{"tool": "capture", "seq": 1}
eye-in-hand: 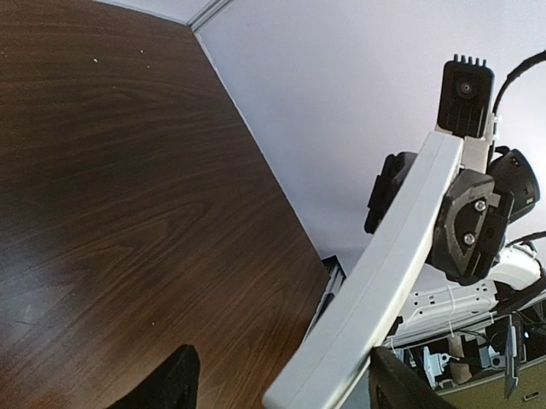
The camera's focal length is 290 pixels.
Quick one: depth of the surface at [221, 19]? The surface at [221, 19] sits 614 millimeters from the camera.
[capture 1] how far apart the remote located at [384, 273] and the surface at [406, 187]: Measured in 3D, the distance from the remote located at [384, 273] to the surface at [406, 187] is 40 millimeters.
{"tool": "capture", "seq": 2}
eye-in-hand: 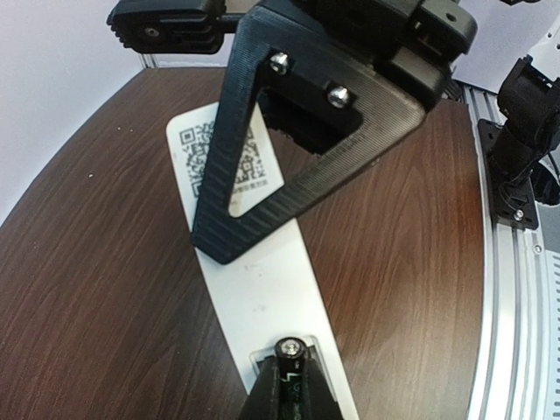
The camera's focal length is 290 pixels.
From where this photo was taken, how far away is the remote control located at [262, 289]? The remote control located at [262, 289] has a depth from the camera of 92 millimeters.
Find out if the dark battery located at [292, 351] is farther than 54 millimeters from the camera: yes
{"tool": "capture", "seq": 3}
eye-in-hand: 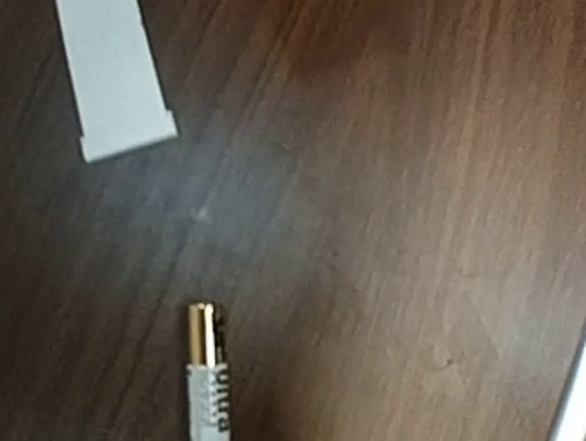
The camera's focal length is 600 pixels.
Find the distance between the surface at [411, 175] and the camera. The distance between the lens and the surface at [411, 175] is 166 millimeters.
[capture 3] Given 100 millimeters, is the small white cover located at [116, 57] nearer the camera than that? no
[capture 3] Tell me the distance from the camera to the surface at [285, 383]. Seen from the camera, the surface at [285, 383] lies at a depth of 154 millimeters.
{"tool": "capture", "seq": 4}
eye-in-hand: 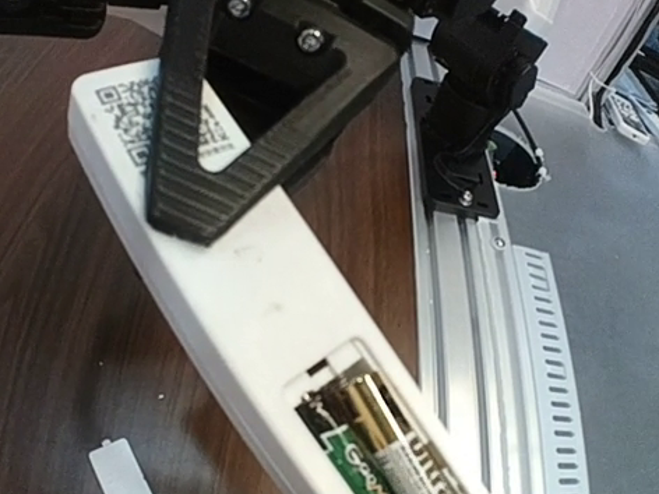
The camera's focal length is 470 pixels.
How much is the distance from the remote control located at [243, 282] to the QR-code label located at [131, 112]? A straight line from the remote control located at [243, 282] to the QR-code label located at [131, 112] would be 48 millimeters long.
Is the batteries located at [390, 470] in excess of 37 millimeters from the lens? yes
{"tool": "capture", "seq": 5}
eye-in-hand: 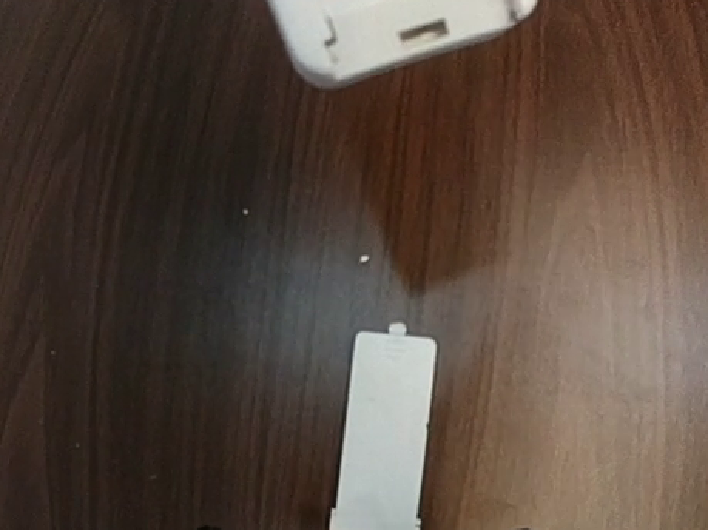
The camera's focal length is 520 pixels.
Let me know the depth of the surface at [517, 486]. In this image, the depth of the surface at [517, 486] is roughly 139 millimeters.
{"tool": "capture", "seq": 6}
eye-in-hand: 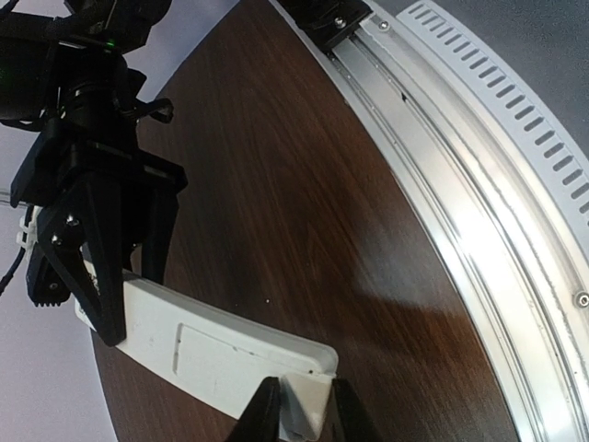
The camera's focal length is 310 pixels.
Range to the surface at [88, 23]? The scene depth at the surface at [88, 23] is 144 millimeters.
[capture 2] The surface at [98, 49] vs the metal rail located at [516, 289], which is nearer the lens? In the comparison between the surface at [98, 49] and the metal rail located at [516, 289], the closer to the camera is the metal rail located at [516, 289].
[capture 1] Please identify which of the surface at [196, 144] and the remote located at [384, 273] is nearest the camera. From the camera's viewpoint, the closer of the surface at [196, 144] and the remote located at [384, 273] is the remote located at [384, 273].
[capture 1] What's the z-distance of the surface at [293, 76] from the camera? The z-distance from the camera to the surface at [293, 76] is 603 millimeters.
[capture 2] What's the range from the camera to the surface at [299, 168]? The surface at [299, 168] sits 351 millimeters from the camera.
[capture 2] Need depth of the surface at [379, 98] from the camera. From the lens, the surface at [379, 98] is about 77 millimeters away.
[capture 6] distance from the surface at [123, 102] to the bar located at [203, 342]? Measured in 3D, the distance from the surface at [123, 102] to the bar located at [203, 342] is 150 millimeters.
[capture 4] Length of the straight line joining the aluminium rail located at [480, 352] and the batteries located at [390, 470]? The estimated distance from the batteries located at [390, 470] to the aluminium rail located at [480, 352] is 241 millimeters.
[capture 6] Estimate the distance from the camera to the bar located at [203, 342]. Judging by eye, the bar located at [203, 342] is 106 millimeters from the camera.
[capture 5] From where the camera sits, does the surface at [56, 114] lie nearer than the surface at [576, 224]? no
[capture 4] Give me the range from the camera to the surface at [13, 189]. The surface at [13, 189] lies at roughly 312 millimeters from the camera.
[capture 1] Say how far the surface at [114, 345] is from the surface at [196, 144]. The distance from the surface at [114, 345] to the surface at [196, 144] is 325 millimeters.
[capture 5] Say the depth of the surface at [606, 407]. Along the camera's viewing axis, the surface at [606, 407] is 141 millimeters out.
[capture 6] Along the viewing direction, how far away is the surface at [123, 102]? The estimated depth of the surface at [123, 102] from the camera is 158 millimeters.
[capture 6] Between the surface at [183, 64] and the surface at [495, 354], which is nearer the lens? Between the surface at [495, 354] and the surface at [183, 64], the one closer to the camera is the surface at [495, 354].
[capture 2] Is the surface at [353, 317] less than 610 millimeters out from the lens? yes
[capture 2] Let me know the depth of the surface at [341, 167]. The camera's distance to the surface at [341, 167] comes out to 83 millimeters.
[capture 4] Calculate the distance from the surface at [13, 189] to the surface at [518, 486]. In the real scene, the surface at [13, 189] and the surface at [518, 486] are separated by 423 millimeters, point to point.
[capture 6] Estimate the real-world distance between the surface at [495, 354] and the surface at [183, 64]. The 3D distance between the surface at [495, 354] and the surface at [183, 64] comes to 575 millimeters.
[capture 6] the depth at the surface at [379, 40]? From the lens, the surface at [379, 40] is about 245 millimeters away.
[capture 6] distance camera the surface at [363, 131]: Seen from the camera, the surface at [363, 131] lies at a depth of 247 millimeters.
